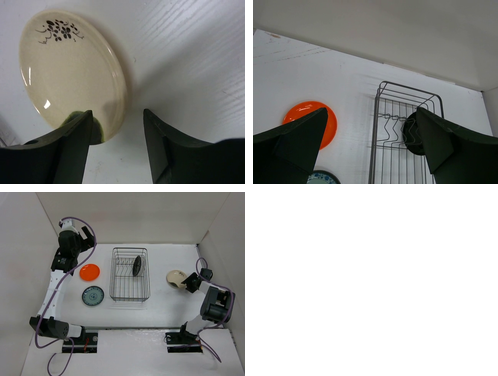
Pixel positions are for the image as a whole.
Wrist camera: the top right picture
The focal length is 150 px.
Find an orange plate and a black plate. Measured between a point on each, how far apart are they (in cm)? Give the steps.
Orange plate: at (331, 124), depth ≈ 47.7 cm
Black plate: at (410, 132), depth ≈ 54.4 cm
Difference across the image ≈ 26.9 cm
Depth difference = 54.4 - 47.7 = 6.7 cm
Straight-line distance = √(difference across the image² + depth difference²) = √(26.9² + 6.7²) = 27.7 cm
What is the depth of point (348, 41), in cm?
55.4
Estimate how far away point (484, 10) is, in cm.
42.1
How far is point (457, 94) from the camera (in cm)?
77.0
